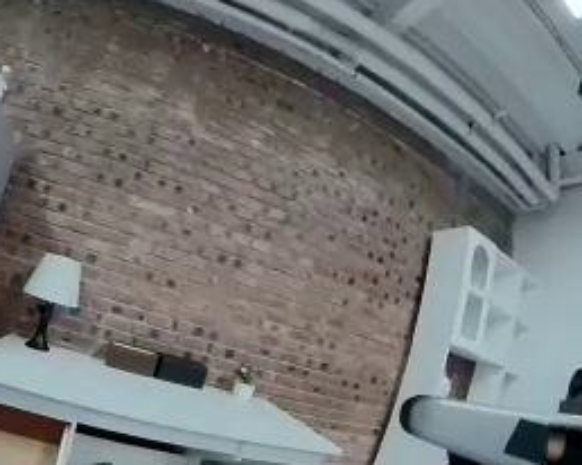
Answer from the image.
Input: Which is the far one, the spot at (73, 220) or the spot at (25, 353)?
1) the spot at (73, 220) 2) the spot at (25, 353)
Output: 1)
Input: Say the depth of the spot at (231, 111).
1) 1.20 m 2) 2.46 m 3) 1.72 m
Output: 3)
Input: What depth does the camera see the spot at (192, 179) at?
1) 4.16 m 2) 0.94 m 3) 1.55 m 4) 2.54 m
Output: 3)
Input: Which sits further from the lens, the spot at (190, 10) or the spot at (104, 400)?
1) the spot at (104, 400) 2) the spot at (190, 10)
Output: 2)
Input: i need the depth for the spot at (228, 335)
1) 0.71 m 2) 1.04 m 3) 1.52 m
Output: 3)
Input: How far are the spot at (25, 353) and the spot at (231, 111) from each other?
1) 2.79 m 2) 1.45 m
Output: 2)
